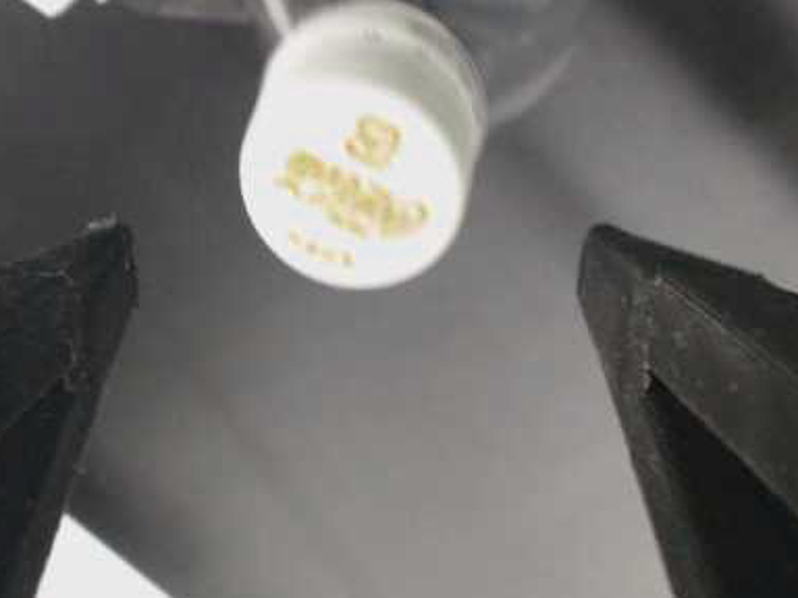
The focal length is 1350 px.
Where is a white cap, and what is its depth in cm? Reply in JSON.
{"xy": [366, 127], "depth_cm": 17.0}
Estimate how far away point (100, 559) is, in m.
0.507
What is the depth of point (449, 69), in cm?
18.1
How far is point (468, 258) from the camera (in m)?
0.409
